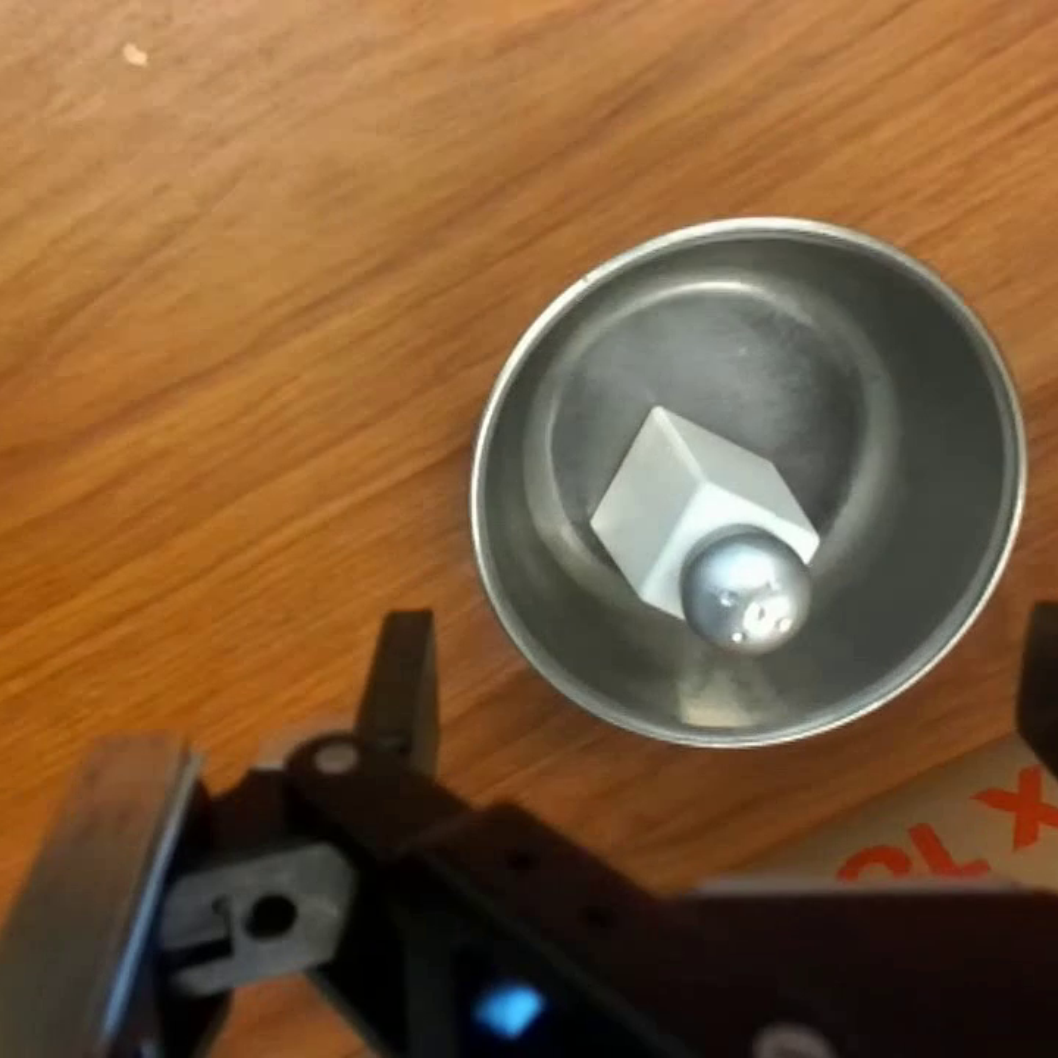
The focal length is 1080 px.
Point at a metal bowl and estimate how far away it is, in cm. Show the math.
Position in the image: (766, 325)
Endpoints: (747, 219), (747, 745)
Apparent span = 745 - 219 = 526 px
True span: about 11.7 cm
Distance from the camera = focal length * true span / apparent span = 1080 * 11.7 / 526 = 24.0 cm
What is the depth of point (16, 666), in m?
0.292
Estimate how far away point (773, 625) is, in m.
0.208
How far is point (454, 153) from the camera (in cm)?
25.4
